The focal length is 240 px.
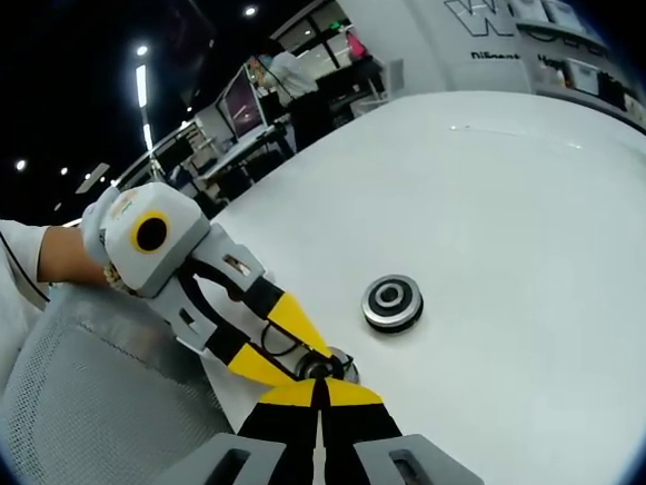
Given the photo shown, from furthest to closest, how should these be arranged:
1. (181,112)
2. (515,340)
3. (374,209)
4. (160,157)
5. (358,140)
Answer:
(181,112) → (160,157) → (358,140) → (374,209) → (515,340)

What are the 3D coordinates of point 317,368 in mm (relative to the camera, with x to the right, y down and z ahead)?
(-3, 78, 131)

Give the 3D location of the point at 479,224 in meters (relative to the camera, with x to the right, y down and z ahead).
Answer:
(0.150, -0.021, 0.189)

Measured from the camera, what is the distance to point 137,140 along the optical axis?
132.41 inches

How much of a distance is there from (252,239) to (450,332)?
306mm

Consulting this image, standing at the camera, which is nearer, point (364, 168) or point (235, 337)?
point (235, 337)

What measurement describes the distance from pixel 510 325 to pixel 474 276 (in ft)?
0.17

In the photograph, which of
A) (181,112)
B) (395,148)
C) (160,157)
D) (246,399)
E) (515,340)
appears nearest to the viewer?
(515,340)

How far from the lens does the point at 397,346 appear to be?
14.1cm

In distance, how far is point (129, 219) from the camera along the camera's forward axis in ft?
0.35

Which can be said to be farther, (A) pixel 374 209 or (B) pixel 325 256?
(A) pixel 374 209

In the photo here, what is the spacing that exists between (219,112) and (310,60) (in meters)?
2.53

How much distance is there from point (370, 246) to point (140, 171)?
591.2cm

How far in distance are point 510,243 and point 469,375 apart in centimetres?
12.2

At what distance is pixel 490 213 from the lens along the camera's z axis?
192 millimetres

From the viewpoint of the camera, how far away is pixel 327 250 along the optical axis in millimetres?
254

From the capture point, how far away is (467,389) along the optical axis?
0.10 m

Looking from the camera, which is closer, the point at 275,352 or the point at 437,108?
the point at 275,352

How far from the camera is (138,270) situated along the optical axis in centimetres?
11.7

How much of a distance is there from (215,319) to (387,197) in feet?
0.78

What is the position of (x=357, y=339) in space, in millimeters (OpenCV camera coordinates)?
(25, 70, 159)

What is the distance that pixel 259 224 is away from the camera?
1.288 feet

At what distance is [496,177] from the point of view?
0.750 ft
